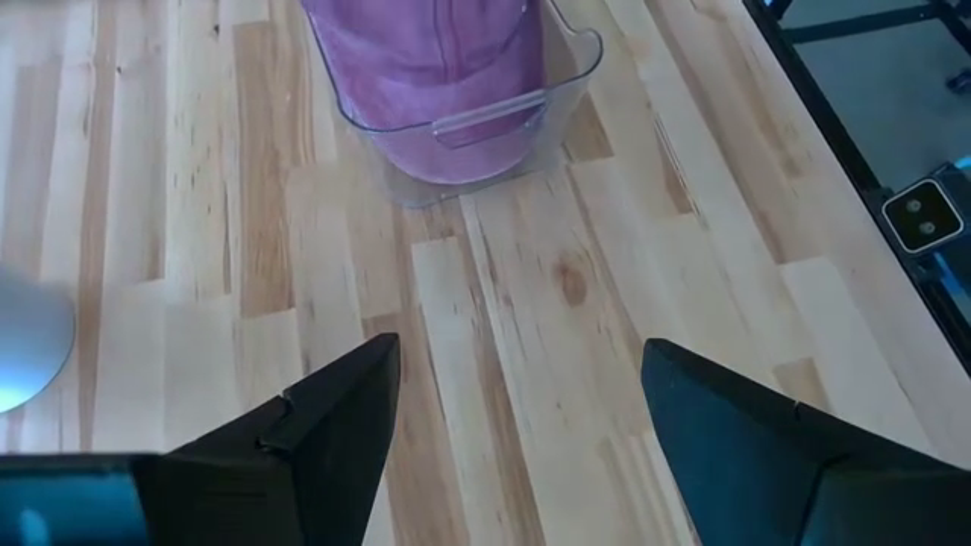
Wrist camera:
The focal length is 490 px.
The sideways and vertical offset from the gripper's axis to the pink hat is 4.7 cm to the left and 7.9 cm up.
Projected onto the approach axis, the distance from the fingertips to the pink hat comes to 23.1 cm.
